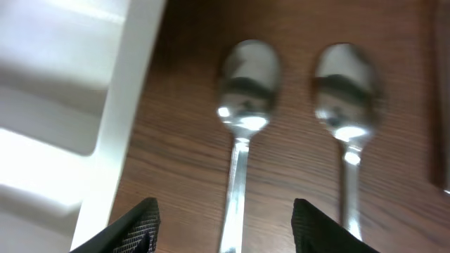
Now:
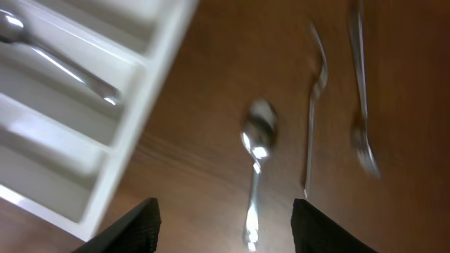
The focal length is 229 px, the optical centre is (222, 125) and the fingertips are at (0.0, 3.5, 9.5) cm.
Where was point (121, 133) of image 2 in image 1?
[107, 123]
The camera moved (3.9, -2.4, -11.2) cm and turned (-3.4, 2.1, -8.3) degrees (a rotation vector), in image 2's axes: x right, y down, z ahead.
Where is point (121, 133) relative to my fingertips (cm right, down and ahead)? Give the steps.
In image 1: (107, 123)
Lens distortion: small
With the camera's turn undone = (107, 123) rotated by (3.4, -2.1, 8.3) degrees = (98, 92)
Disparity in y = 92 − 133 = -41 px
Pixels from centre = 92 − 125 = -33 px
Depth = (focal length × move down − pixels from centre × move ahead) / disparity = (229 × (-2.4) − (-33) × (-11.2)) / (-41) = (-549.6 − 369.6) / (-41) = -919.2 / (-41) = 22.4 cm
Right of the camera = (x − centre x) × depth / focal length = (121 − 222) × 22.4 / 229 = -9.9 cm
Down from the camera = (y − centre y) × depth / focal length = (133 − 125) × 22.4 / 229 = 0.8 cm
Offset = (right, down, depth) − fingertips = (-9.9, 0.8, 22.4) − (0.0, 3.5, 9.5) = (-9.9, -2.7, 12.9) cm
Is that point where the fingertips would close? no
